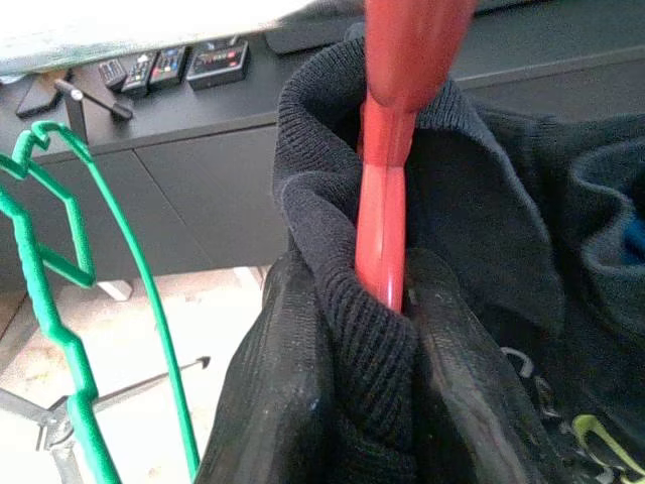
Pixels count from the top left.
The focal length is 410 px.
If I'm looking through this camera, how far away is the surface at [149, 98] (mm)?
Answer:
576mm
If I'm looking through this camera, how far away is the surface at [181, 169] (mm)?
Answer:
568mm
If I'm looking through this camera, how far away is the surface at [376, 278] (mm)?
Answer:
66mm
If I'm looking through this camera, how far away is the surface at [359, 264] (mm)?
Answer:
67mm
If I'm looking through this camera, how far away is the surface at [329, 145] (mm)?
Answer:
89mm
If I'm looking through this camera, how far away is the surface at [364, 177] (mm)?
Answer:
70mm
